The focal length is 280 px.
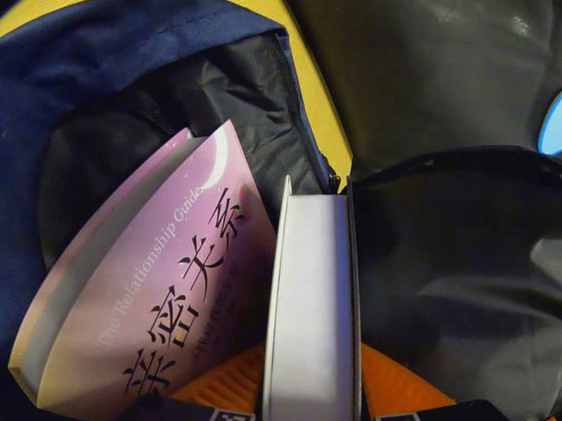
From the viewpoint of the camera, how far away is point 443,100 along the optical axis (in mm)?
274

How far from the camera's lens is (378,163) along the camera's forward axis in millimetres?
466

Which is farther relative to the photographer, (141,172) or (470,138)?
(470,138)

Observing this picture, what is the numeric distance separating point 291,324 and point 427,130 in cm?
36.3

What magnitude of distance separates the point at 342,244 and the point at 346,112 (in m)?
0.320

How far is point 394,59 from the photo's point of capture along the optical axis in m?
0.246

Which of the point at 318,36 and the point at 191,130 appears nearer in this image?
the point at 191,130

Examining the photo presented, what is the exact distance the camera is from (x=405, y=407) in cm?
6.4

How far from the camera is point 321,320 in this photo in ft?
0.333

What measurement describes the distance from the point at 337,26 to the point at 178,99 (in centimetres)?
23.1

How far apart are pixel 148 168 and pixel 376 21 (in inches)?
10.37

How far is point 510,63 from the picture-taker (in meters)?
0.172

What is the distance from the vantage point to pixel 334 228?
0.130 meters

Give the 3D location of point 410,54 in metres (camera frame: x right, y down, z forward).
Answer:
(0.131, -0.196, 0.230)

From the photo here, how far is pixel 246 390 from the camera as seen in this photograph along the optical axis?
0.083 meters

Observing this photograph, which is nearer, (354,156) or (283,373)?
(283,373)

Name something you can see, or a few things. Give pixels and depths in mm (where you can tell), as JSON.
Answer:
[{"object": "white book", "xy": [311, 342], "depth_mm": 96}, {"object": "lilac book", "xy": [154, 290]}]

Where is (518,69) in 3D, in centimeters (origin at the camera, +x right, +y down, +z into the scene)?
(24.1, -18.1, 17.3)
